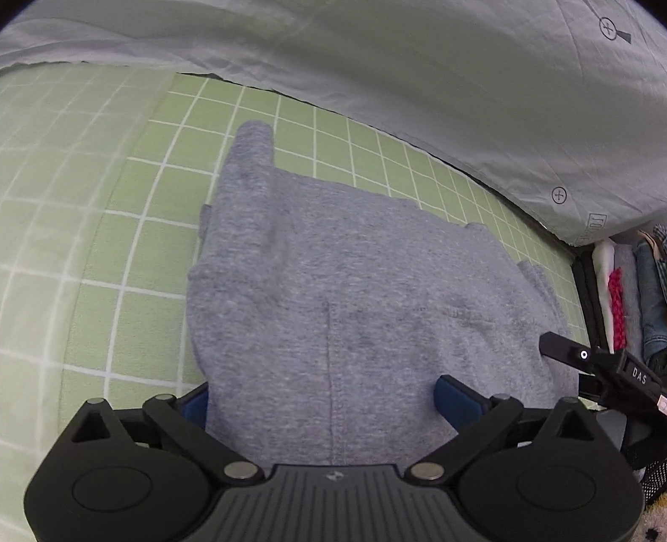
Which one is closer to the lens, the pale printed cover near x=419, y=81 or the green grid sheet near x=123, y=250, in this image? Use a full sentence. Between the pale printed cover near x=419, y=81 and the green grid sheet near x=123, y=250, the one more in the foreground is the green grid sheet.
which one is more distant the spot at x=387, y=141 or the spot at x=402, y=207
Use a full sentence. Of the spot at x=387, y=141 and the spot at x=402, y=207, the more distant from the viewpoint is the spot at x=387, y=141.
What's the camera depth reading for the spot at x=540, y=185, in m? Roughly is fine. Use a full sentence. The spot at x=540, y=185 has a depth from the camera of 0.40 m.
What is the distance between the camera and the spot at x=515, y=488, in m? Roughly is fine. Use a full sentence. The spot at x=515, y=488 lies at roughly 0.04 m from the camera.
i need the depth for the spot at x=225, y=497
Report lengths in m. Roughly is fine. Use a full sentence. From the lens, the spot at x=225, y=497 is about 0.05 m away.
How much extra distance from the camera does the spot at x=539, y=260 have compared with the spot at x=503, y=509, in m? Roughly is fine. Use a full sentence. The additional distance from the camera to the spot at x=539, y=260, beyond the spot at x=503, y=509, is 0.40 m.
